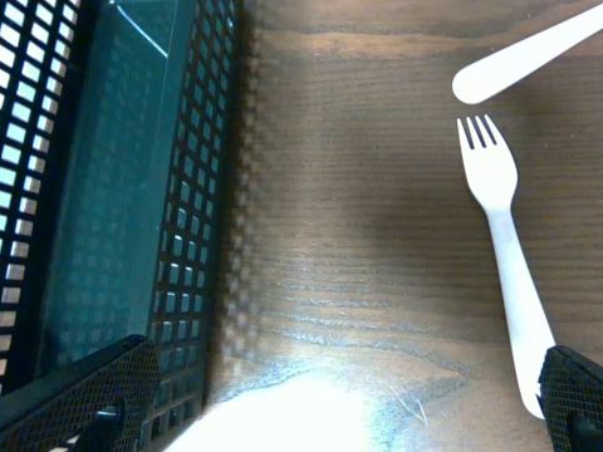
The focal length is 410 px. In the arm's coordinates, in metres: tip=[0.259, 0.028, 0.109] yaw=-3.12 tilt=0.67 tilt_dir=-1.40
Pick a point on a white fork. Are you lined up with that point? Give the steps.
White fork: at (490, 167)
Where the gripper would land if lowered straight down: (374, 346)
Gap right in the picture: about 0.063 m
Gap up in the picture: about 0.091 m
Picture right, in the arm's axes = (cos(yaw), sin(yaw)) = (cos(-3.12), sin(-3.12)) = (-1.000, -0.022)
Picture up, in the arm's axes = (-sin(yaw), cos(yaw)) = (0.022, -1.000)
Move = gap right * picture right + gap up * picture up = 0.063 * (-1.000, -0.022) + 0.091 * (0.022, -1.000) = (-0.061, -0.092) m
Goal = tip + move = (0.259, 0.028) + (-0.061, -0.092) = (0.198, -0.064) m
Distance to move = sqrt((-0.061)^2 + (-0.092)^2) = 0.110 m
Lined up (within 0.02 m)? 0.110 >= 0.02, so no
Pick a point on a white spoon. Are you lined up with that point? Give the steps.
White spoon: at (501, 69)
Where the gripper would land if lowered straight down: (374, 346)
Gap right in the picture: about 0.075 m
Gap up in the picture: about 0.152 m
Picture right, in the arm's axes = (cos(yaw), sin(yaw)) = (cos(-3.12), sin(-3.12)) = (-1.000, -0.022)
Picture up, in the arm's axes = (-sin(yaw), cos(yaw)) = (0.022, -1.000)
Move = gap right * picture right + gap up * picture up = 0.075 * (-1.000, -0.022) + 0.152 * (0.022, -1.000) = (-0.072, -0.154) m
Goal = tip + move = (0.259, 0.028) + (-0.072, -0.154) = (0.187, -0.126) m
Distance to move = sqrt((-0.072)^2 + (-0.154)^2) = 0.170 m
Lined up (within 0.02 m)? 0.170 >= 0.02, so no
